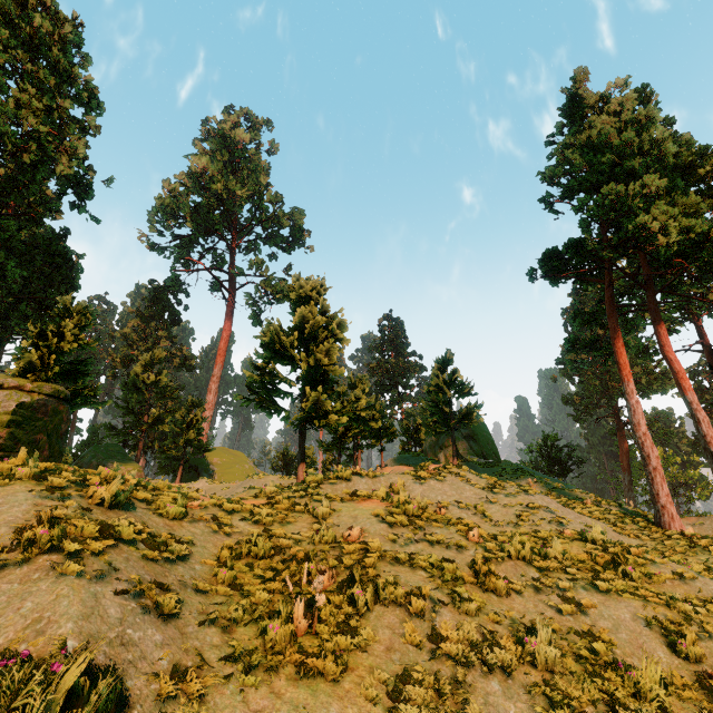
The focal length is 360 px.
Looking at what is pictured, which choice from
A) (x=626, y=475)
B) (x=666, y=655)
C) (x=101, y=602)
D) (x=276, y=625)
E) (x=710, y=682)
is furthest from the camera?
(x=626, y=475)

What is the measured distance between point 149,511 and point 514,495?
11970mm

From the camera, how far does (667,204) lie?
1750cm

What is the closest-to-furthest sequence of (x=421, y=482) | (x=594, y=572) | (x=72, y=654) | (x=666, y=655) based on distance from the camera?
(x=72, y=654), (x=666, y=655), (x=594, y=572), (x=421, y=482)

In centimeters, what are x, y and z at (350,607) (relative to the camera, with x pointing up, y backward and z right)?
(-389, -552, -9)

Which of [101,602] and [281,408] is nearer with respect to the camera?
[101,602]

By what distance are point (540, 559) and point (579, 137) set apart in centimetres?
2111

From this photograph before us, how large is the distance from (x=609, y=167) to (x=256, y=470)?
137 ft

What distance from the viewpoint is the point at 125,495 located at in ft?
21.3

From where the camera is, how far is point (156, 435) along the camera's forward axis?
162ft

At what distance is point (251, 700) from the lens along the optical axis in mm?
3797

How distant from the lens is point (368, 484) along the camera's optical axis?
1238 cm

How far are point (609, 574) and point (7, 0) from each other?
3727cm

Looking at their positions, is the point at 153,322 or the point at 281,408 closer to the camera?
the point at 281,408

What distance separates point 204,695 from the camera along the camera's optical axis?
3.72m

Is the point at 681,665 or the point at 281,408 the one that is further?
the point at 281,408

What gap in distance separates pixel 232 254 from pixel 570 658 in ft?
178

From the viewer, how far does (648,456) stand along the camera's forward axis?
14.7m

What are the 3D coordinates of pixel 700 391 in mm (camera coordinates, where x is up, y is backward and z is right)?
(-5676, -57656, 55584)

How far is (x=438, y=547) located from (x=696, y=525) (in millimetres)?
16428

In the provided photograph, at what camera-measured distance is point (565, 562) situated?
27.0ft

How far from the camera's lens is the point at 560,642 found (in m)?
5.73

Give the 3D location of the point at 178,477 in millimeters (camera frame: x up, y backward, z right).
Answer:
(-11253, -33188, -16542)
